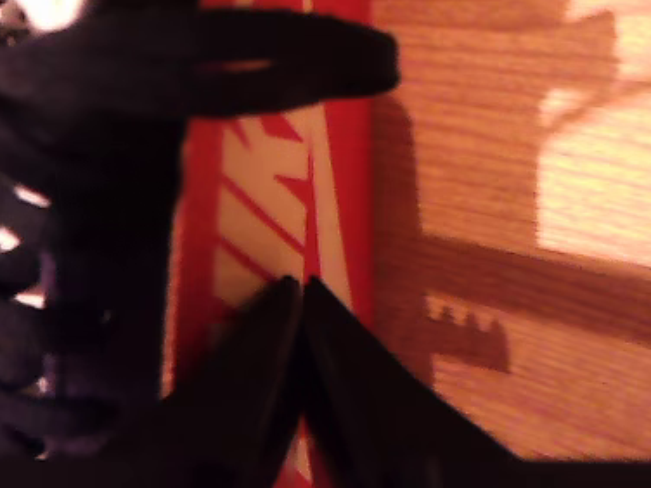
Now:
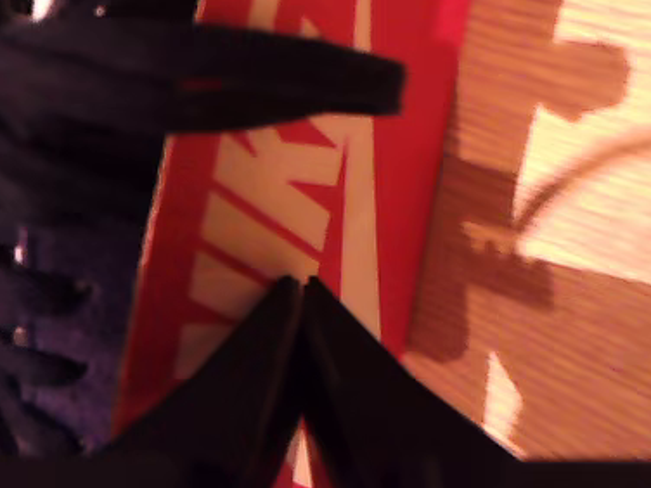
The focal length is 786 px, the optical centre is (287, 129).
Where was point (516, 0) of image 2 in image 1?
hidden
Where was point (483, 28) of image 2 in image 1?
hidden
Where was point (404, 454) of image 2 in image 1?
on the gripper
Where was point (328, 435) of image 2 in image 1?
on the gripper
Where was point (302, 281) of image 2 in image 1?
on the gripper
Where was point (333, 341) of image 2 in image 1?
on the gripper
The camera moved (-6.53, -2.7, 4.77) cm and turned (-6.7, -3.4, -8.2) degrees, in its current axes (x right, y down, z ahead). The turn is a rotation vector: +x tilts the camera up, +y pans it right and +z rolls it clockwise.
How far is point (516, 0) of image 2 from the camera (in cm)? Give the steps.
In image 1: hidden, so can't triangulate
Depth ≈ 17.0 cm
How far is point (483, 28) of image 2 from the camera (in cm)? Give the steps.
In image 1: hidden, so can't triangulate
Depth ≈ 17.3 cm
